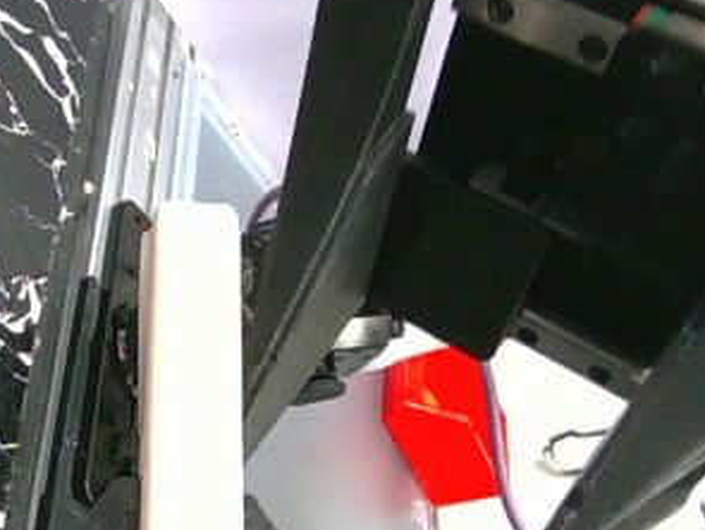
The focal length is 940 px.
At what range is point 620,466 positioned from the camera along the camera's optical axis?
7.30 inches

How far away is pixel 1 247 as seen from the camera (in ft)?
1.453

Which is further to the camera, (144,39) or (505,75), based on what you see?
(144,39)

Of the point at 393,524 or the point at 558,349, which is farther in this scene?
the point at 393,524

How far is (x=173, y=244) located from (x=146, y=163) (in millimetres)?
509

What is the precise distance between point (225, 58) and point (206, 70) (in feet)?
0.063

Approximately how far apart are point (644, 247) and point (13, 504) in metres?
0.306

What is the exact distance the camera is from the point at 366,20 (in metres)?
0.189

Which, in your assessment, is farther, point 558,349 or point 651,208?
point 558,349

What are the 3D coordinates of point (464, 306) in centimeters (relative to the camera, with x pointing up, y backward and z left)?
(-1.1, -24.1, -2.7)

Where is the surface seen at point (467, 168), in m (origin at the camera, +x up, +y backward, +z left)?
(0.022, -0.227, -0.025)

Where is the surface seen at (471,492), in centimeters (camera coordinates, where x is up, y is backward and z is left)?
(-22.9, -94.5, -11.9)

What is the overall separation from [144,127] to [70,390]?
0.224 metres

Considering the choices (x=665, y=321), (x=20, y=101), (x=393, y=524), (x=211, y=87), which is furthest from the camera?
(x=393, y=524)

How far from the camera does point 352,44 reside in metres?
0.193

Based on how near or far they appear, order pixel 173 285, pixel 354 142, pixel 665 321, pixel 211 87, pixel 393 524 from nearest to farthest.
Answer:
pixel 173 285 → pixel 354 142 → pixel 665 321 → pixel 211 87 → pixel 393 524

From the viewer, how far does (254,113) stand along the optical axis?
2.551 feet

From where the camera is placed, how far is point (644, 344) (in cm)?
23.2

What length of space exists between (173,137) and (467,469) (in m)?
0.455

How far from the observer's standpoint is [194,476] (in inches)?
4.12

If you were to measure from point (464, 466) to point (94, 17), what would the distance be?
0.547 meters

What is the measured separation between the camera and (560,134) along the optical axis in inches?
8.39

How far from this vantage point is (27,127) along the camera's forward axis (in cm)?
49.6
